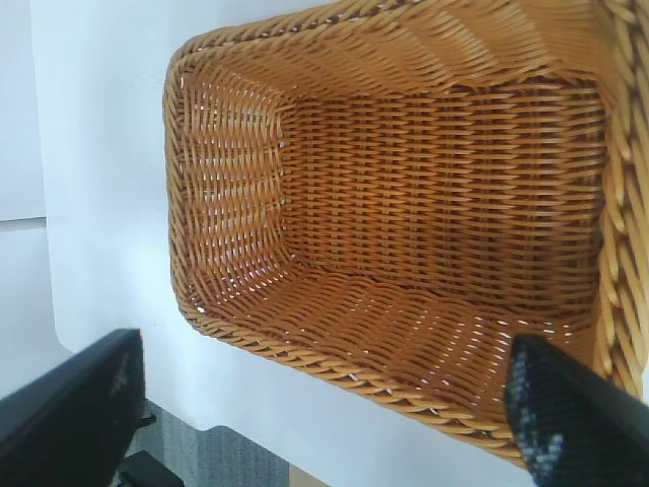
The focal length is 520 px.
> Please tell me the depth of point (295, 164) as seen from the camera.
approximately 0.37 meters
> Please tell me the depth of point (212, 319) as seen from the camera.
approximately 0.34 meters
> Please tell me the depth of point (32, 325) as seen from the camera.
approximately 0.70 meters
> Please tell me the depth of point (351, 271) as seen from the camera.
approximately 0.35 meters
